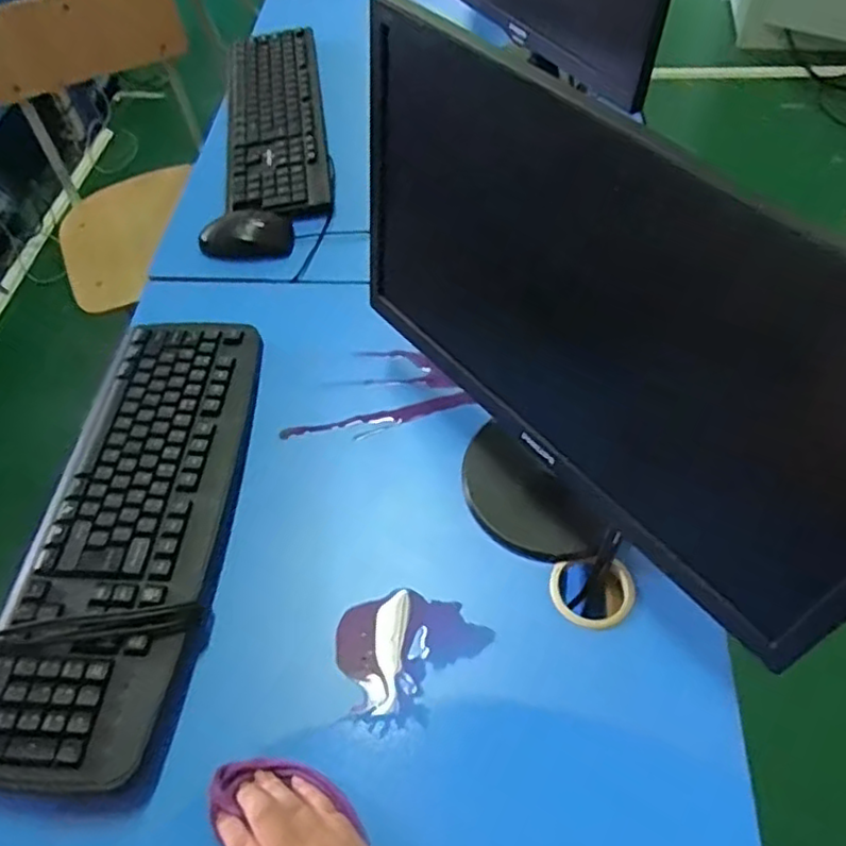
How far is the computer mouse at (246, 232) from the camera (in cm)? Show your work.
Opposite edges: (198, 236), (294, 236)
True size ≈ 11.6 cm
Size in the image = 294 − 198 = 96 px
Focal length ≈ 700 px
Depth = focal length × true size / size in the image = 700 × 11.6 / 96 = 84.6 cm
